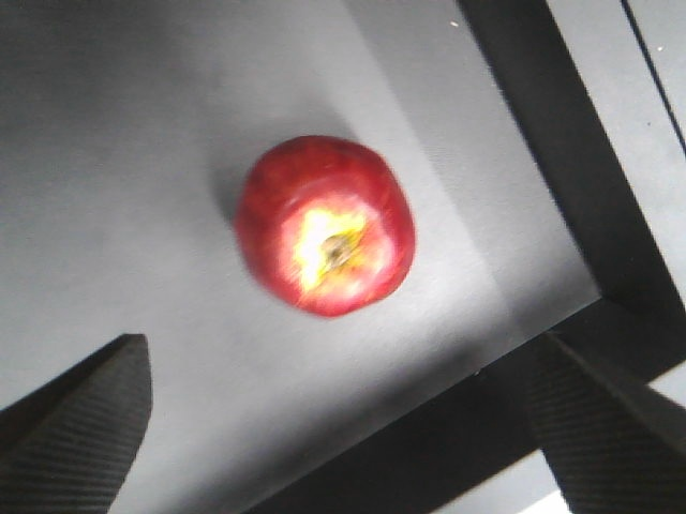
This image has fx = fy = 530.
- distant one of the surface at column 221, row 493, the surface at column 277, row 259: the surface at column 221, row 493
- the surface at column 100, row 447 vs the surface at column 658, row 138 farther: the surface at column 658, row 138
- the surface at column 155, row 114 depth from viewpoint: 9.4 inches
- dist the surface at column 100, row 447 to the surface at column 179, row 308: 6.6 inches
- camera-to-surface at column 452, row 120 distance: 9.9 inches
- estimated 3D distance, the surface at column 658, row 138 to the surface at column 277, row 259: 6.5 inches
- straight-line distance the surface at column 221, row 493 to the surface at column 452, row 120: 9.0 inches
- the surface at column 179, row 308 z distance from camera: 10.3 inches
